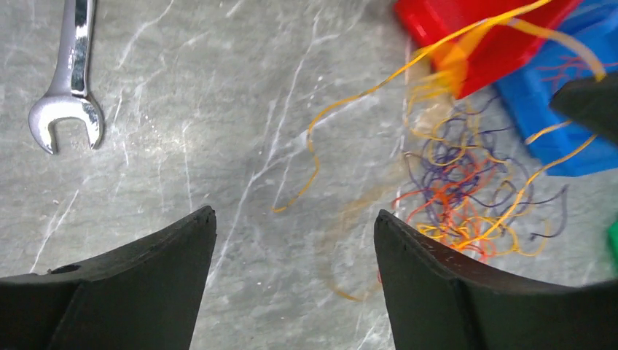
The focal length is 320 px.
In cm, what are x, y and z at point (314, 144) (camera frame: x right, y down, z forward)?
(0.6, -3.3, 31.5)

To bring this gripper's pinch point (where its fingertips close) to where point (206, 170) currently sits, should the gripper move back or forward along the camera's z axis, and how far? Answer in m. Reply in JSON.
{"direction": "forward", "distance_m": 0.135}

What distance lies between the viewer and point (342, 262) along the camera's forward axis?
332 millimetres

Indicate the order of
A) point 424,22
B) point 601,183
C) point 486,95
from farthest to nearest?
point 601,183, point 486,95, point 424,22

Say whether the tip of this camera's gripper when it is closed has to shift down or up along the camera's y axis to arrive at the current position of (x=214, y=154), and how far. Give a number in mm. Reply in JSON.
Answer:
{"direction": "up", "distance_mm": 37}

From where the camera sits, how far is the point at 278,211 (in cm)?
30.7

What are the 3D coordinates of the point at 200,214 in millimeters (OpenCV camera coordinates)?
(-44, 15, 129)

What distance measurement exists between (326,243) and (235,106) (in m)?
0.162

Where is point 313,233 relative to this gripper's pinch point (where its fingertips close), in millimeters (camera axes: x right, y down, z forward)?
(11, 40, 170)

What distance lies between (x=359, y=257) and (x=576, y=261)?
351 millimetres

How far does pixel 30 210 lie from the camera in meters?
0.244

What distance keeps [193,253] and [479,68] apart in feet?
1.140

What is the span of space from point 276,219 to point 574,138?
389 millimetres

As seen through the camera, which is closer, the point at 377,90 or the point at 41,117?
the point at 41,117

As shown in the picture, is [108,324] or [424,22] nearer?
[108,324]

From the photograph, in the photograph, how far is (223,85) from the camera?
285 mm

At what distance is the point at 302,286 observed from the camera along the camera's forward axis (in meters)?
0.319

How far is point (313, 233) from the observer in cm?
31.9

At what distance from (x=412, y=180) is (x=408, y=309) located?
0.272 meters

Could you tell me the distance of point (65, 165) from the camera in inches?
9.84

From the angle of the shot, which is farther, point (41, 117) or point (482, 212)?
point (482, 212)

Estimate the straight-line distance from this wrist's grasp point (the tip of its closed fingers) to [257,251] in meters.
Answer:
0.168

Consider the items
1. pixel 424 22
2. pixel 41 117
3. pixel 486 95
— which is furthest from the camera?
pixel 486 95

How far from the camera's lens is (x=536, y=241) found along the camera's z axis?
1.381ft

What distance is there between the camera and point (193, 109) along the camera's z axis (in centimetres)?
27.8

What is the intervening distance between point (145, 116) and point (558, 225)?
529 millimetres

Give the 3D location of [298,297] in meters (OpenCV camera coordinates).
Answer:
(-0.010, 0.122, 0.318)
